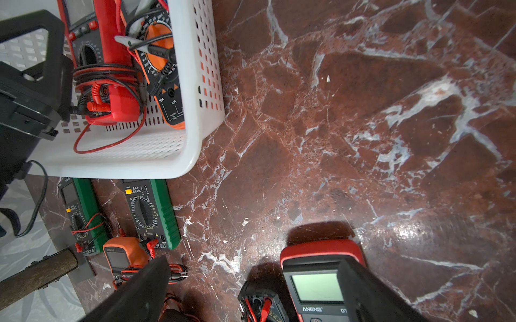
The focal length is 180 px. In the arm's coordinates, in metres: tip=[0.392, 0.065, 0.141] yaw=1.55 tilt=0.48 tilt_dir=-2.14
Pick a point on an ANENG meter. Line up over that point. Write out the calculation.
ANENG meter: at (315, 287)
Spot straight below the gripper: (298, 183)
Offset right in the image ~ 0.030 m
Offset up in the image ~ -0.097 m
Image right, in the arm's axes = (cos(yaw), sin(yaw)) = (cos(1.55), sin(1.55)) = (0.021, 1.000)
Image up, in the arm's axes = (-sin(yaw), cos(yaw)) = (-1.000, 0.021)
Move = offset right * image right + offset up * image up = 0.030 * (0.021, 1.000) + (-0.097) * (-1.000, 0.021) = (0.098, 0.028) m
Goal = tip + move = (0.392, 0.065) + (0.098, 0.028) = (0.490, 0.093) m
Length of the move = sqrt(0.098**2 + 0.028**2) = 0.102 m
Lined up before the move (within 0.02 m)? 0.102 >= 0.02, so no
